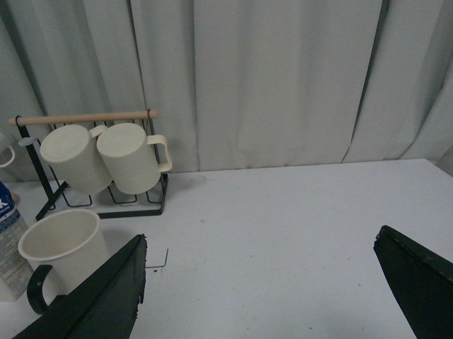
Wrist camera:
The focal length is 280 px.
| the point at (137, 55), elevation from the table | 26.5 cm |
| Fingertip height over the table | 26.1 cm |
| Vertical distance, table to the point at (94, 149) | 14.6 cm |
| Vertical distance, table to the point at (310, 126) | 11.0 cm |
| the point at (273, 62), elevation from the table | 24.3 cm |
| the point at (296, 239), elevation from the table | 0.0 cm |
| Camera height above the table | 33.2 cm |
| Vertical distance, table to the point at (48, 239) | 6.4 cm |
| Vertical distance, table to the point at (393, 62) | 23.9 cm |
